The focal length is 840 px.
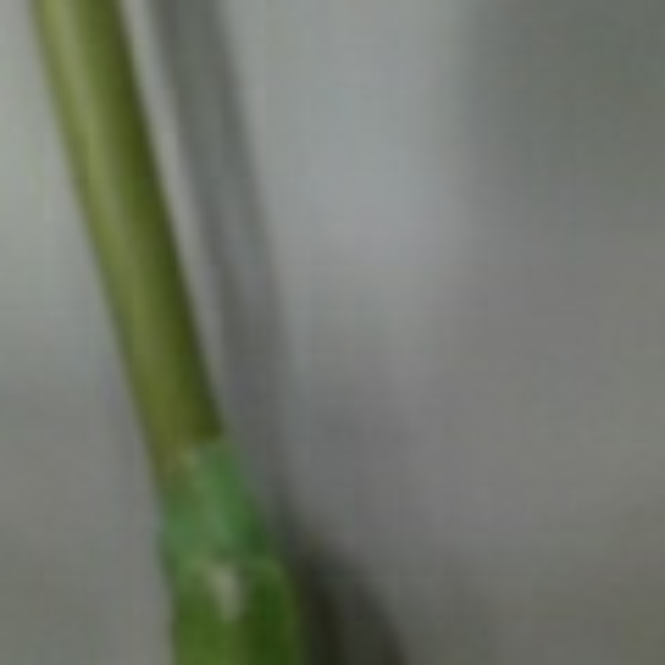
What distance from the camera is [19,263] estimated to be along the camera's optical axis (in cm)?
6.1

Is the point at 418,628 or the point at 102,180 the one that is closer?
the point at 102,180

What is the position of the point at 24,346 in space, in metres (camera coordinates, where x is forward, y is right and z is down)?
(0.063, -0.025, -0.001)

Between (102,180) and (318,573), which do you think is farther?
(318,573)

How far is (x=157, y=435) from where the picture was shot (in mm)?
51

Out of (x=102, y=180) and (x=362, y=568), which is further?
(x=362, y=568)

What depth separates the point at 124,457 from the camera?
66 mm

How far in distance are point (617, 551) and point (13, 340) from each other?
0.05m

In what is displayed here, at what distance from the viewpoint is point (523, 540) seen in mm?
68

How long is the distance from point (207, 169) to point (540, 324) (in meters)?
0.03

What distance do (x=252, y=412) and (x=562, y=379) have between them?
2.4cm

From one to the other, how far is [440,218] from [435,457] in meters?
0.02

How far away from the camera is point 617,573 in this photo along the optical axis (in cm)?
6.9

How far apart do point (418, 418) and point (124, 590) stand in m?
0.03

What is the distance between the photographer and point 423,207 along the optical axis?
0.194 feet

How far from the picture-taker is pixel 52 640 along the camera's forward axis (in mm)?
72

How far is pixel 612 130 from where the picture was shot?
0.06m

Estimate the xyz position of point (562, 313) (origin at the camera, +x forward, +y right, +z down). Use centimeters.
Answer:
(6.1, 1.5, -0.3)

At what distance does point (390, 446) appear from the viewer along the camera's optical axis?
0.07m

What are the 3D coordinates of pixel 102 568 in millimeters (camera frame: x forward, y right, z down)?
(70, -21, 17)
